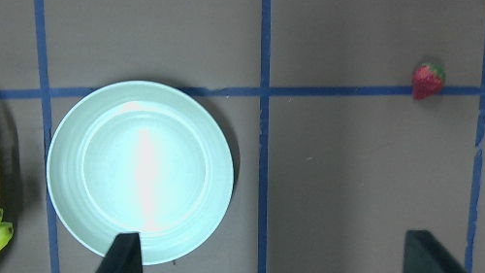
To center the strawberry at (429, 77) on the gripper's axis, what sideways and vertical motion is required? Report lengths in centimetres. You'd move 17.3 cm right and 3.0 cm up.
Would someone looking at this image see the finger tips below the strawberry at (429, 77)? Yes.
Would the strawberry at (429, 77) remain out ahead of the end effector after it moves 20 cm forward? yes
